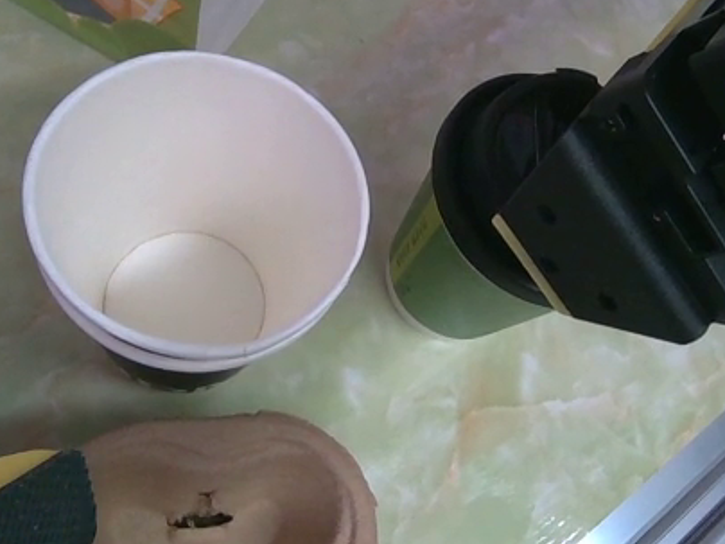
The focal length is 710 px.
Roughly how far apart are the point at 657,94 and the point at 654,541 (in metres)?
0.261

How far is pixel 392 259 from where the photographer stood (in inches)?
12.50

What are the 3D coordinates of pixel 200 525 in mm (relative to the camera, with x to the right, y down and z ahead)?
(-57, 89, 260)

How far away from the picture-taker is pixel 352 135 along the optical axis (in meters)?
0.357

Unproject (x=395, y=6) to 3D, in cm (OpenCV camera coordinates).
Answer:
(1.9, -15.2, 39.5)

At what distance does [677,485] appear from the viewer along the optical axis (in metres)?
0.340

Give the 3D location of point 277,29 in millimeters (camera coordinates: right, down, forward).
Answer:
(-45, -127, 367)

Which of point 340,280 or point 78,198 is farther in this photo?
point 78,198

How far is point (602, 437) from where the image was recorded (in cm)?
33.7

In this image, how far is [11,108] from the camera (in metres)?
0.316

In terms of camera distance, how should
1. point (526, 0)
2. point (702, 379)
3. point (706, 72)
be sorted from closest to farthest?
point (706, 72), point (702, 379), point (526, 0)

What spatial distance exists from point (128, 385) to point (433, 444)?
13.0 centimetres

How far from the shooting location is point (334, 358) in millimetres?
316

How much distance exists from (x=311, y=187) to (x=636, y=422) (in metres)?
0.217

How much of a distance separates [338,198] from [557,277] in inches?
2.77

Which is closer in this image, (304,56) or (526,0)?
(304,56)

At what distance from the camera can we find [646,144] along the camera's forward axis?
0.482ft

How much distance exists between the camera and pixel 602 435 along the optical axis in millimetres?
338

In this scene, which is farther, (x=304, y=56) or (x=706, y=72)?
(x=304, y=56)

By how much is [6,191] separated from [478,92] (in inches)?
7.86

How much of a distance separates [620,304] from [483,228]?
0.219ft

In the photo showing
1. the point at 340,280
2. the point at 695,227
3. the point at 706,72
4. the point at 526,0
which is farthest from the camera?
the point at 526,0

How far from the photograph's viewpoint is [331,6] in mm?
382
